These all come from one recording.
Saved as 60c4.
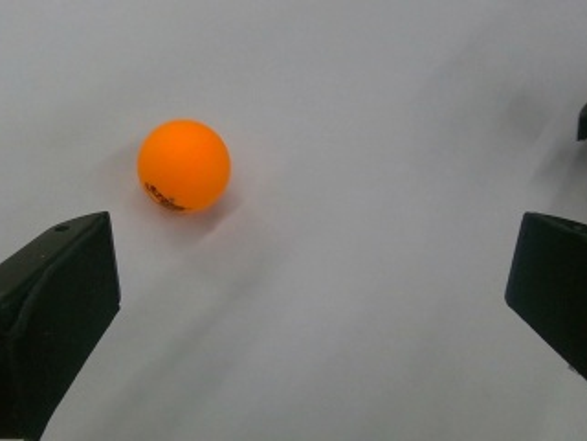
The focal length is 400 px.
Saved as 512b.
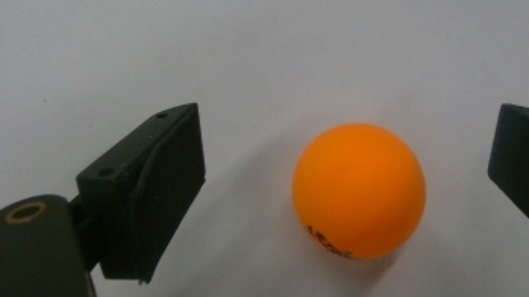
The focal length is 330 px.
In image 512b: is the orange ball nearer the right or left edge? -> right
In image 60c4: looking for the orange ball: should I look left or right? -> left
